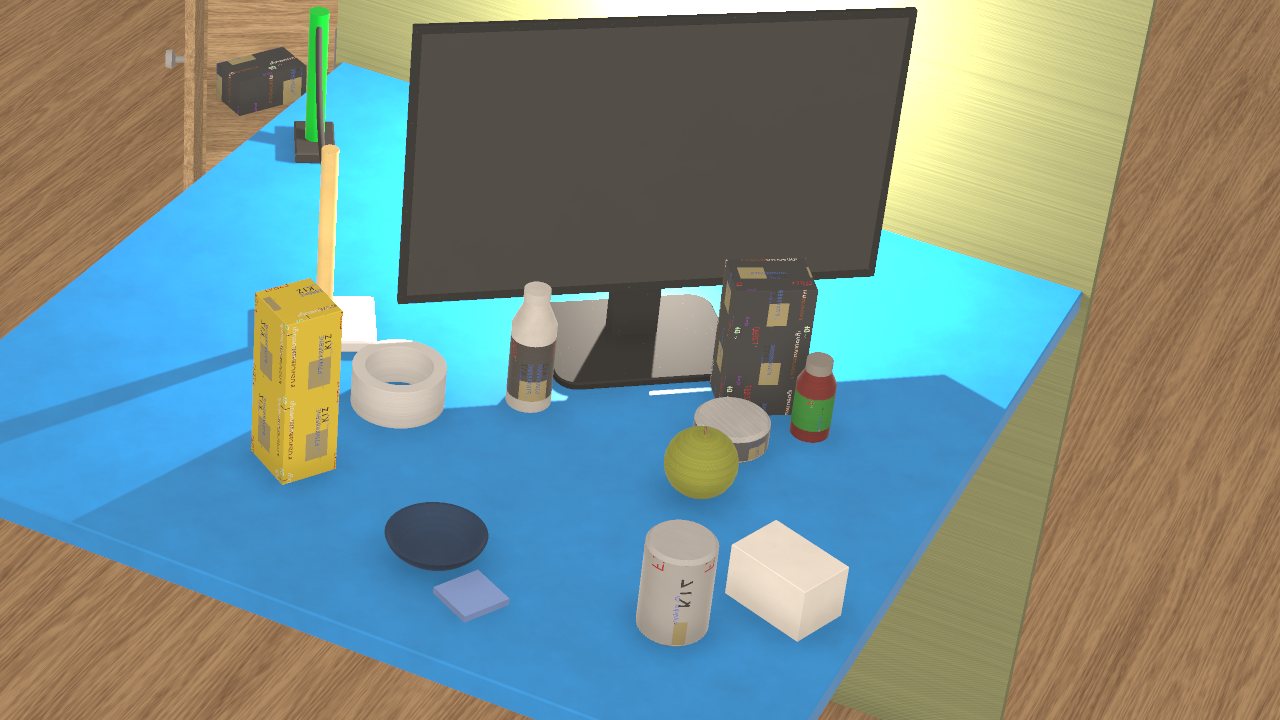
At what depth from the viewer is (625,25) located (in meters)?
3.157

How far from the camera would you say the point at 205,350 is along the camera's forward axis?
10.868ft

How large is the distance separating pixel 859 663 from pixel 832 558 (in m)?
1.061

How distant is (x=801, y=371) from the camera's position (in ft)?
10.773

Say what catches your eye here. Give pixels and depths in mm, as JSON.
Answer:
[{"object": "can", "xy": [677, 582], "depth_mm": 2906}]

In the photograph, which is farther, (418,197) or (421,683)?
(421,683)

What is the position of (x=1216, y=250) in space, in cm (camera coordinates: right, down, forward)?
(102.1, -19.4, 520.6)

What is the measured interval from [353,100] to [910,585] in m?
0.978

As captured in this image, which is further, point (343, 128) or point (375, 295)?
point (343, 128)

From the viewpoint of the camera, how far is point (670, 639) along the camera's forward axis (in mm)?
2947

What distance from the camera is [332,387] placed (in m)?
3.085

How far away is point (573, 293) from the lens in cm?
333.9

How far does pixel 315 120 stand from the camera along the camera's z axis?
144.65 inches

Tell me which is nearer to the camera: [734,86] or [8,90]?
[734,86]

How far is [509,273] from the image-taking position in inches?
129.95

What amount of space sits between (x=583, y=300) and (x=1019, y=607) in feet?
2.642

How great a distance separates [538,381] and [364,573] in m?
0.354

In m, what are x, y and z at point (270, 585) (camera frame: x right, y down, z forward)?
(-0.374, 0.228, 2.977)
